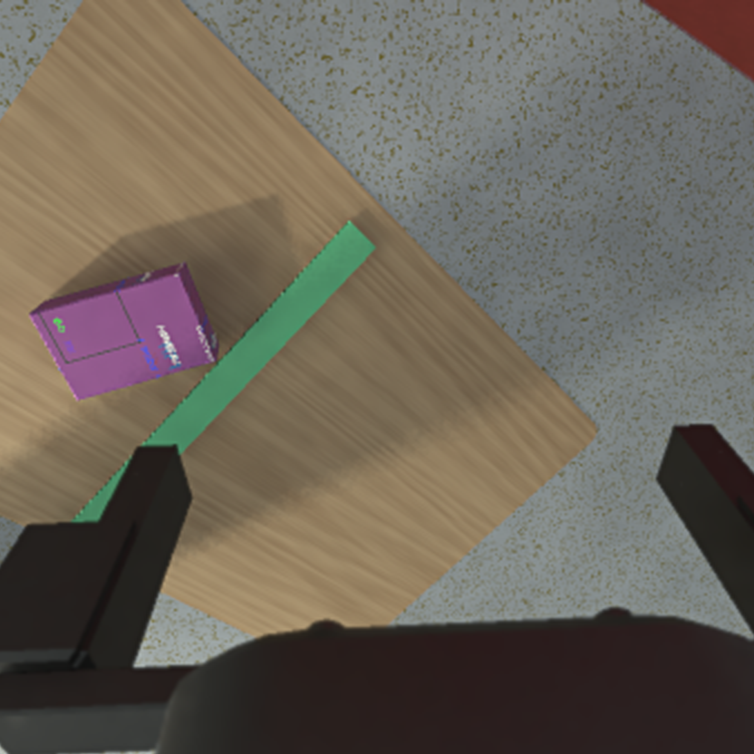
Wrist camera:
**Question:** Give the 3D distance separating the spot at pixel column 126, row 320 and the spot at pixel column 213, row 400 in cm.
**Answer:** 6.2 cm

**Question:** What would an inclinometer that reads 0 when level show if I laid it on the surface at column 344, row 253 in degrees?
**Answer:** 1°

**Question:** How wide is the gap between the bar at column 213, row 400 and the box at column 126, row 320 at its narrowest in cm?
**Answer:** 0.5 cm

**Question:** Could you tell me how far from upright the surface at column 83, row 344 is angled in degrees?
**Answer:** 90°

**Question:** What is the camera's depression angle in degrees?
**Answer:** 64°

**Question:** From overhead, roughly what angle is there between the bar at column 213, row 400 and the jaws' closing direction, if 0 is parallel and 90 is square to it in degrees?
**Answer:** 43°

